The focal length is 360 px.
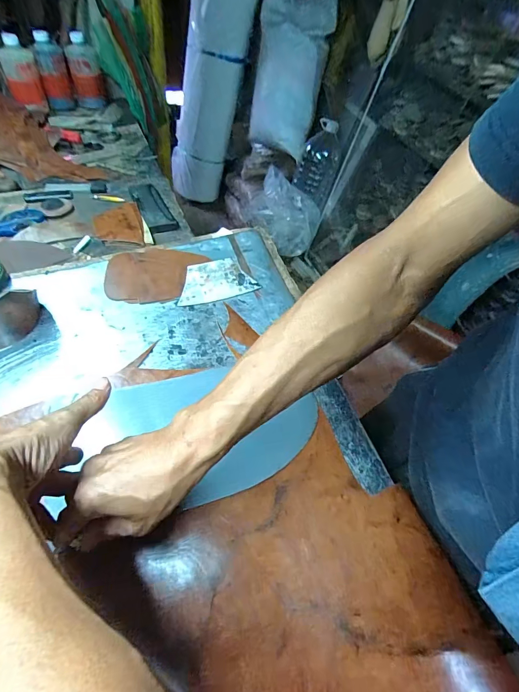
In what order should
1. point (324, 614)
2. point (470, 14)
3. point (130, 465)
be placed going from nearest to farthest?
point (130, 465) < point (324, 614) < point (470, 14)

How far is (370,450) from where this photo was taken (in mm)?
414

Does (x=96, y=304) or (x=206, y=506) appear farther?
(x=96, y=304)

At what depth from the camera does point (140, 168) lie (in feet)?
2.65

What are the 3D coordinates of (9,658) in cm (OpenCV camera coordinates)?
(-7.3, 9.2, 10.6)

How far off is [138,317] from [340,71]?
5.824 feet

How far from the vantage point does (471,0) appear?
111.9 cm

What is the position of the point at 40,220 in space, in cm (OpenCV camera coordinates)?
(-38.7, -22.2, 63.6)

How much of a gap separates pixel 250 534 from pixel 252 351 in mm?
186

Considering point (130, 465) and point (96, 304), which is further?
point (96, 304)

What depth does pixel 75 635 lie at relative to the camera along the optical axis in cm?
11.5

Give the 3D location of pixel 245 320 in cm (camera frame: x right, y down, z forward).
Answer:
(-2.0, -3.5, 50.6)

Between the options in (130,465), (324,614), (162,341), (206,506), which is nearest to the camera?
(130,465)

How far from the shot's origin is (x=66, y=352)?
461 millimetres

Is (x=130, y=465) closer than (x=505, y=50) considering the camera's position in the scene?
Yes

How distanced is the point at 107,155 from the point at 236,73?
55.96 inches

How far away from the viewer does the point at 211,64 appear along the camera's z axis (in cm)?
177.0

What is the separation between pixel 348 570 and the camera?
13.25 inches

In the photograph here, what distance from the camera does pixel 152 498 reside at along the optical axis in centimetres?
27.4

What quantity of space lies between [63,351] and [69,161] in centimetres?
55.9

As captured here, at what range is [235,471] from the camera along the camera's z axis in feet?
1.26

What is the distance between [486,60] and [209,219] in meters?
1.46

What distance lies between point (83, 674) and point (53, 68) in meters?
1.18
